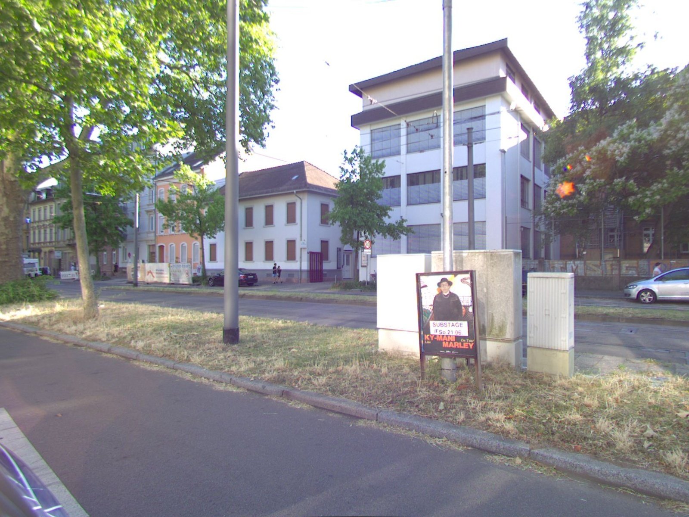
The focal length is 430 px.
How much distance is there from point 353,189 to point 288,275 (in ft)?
45.8

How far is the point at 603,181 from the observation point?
69.4 feet

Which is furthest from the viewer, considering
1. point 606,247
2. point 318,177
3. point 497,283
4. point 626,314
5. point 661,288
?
point 318,177

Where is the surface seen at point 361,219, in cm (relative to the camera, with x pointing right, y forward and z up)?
(107, 2660, 232)

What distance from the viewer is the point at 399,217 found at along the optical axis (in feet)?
103

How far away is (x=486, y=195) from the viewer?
27515 mm

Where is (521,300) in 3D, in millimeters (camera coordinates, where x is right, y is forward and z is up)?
(2174, 5212, -494)

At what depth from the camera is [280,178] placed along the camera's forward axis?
141ft

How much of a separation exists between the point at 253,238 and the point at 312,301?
24.2 meters

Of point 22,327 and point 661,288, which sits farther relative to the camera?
point 661,288

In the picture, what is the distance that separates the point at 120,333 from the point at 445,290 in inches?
266

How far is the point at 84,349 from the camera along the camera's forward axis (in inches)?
306

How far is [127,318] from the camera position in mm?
10164

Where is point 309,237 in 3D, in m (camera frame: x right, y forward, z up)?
(-3.00, 37.38, 1.79)

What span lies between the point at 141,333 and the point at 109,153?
4190 mm

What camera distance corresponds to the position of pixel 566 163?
2340 cm

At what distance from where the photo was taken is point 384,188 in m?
32.7

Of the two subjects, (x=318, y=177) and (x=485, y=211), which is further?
(x=318, y=177)

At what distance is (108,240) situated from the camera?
50.4 metres

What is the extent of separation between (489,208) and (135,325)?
2328 cm

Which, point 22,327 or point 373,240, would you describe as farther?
point 373,240

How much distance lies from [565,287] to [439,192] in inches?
1017

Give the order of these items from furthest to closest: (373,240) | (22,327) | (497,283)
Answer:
1. (373,240)
2. (22,327)
3. (497,283)
